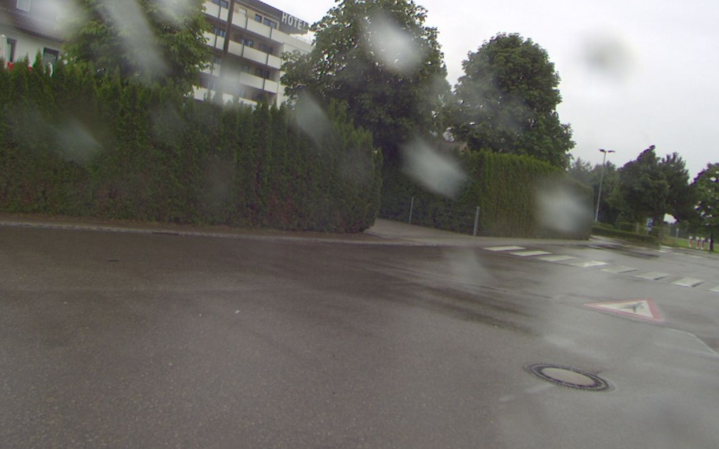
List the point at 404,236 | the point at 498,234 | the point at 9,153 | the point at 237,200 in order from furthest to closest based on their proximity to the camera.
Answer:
the point at 498,234, the point at 404,236, the point at 237,200, the point at 9,153

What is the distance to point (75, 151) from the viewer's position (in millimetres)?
12247

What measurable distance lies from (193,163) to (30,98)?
3.49 metres

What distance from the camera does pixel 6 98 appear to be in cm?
1140

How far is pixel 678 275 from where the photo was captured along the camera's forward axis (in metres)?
18.2

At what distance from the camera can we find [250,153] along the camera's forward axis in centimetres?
1459

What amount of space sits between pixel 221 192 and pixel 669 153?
48936 millimetres

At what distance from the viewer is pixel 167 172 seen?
1342 cm

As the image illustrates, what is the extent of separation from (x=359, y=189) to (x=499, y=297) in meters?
7.33

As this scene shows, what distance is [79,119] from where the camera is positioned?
1225 centimetres

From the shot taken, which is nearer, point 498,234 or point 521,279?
point 521,279

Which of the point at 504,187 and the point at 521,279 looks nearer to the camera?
the point at 521,279

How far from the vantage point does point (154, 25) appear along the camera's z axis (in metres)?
14.7

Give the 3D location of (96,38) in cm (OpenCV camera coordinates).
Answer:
(-723, -492, 1670)

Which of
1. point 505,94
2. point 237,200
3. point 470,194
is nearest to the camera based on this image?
point 237,200

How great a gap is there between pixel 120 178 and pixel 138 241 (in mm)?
1353

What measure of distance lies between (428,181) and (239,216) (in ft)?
32.3

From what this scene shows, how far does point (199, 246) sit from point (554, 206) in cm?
1913

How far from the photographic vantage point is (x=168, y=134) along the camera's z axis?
43.7 ft

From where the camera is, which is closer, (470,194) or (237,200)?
(237,200)

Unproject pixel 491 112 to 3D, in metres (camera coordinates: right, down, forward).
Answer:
(7.86, -6.46, 37.40)

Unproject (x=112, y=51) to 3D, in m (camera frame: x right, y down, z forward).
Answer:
(-6.04, -4.06, 14.85)

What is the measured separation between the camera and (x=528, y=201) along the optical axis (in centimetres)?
2564
